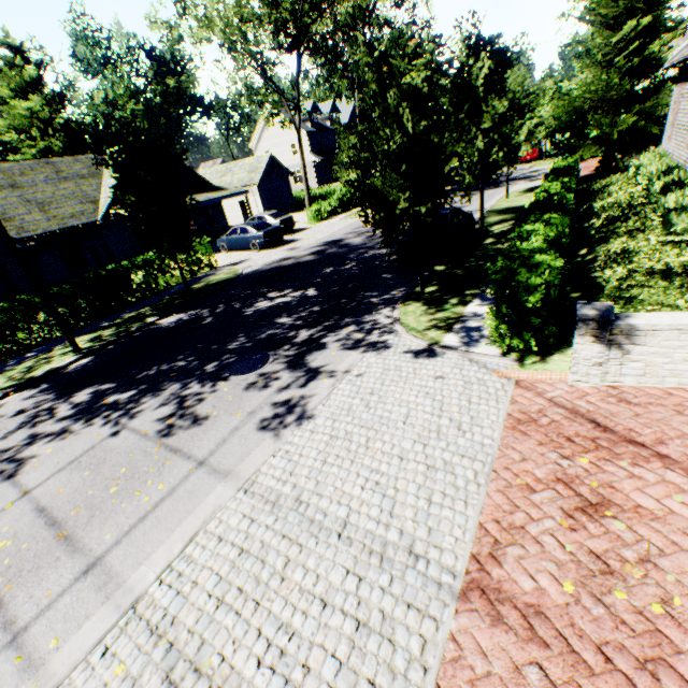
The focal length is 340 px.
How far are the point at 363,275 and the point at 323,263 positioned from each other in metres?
3.28

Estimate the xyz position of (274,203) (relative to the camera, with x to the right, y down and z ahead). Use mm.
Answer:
(-7250, -14669, 35969)

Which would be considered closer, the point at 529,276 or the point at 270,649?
the point at 270,649

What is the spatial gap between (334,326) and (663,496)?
738 centimetres

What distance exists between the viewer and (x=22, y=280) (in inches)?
748

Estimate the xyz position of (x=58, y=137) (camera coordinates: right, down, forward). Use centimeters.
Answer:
(-3682, -2669, 4438)

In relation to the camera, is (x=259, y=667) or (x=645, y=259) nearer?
(x=259, y=667)

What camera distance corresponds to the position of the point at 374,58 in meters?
7.28

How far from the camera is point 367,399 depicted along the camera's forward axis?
6.54 metres

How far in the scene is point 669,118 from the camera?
1380 centimetres

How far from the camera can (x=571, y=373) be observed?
564 cm

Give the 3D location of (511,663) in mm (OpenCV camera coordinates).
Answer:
(1437, 2749, 2957)

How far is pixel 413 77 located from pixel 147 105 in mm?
82016

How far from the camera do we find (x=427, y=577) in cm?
372

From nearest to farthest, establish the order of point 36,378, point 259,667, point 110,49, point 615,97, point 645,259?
point 259,667 < point 645,259 < point 36,378 < point 615,97 < point 110,49

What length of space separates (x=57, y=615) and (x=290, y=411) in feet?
13.1

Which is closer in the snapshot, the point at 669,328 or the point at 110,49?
the point at 669,328

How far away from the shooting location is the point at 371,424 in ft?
19.3

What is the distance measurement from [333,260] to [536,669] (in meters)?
14.9

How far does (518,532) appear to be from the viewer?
3900mm

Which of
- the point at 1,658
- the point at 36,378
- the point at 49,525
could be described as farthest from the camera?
the point at 36,378

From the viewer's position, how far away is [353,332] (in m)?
9.17

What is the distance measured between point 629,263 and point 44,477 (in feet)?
43.3
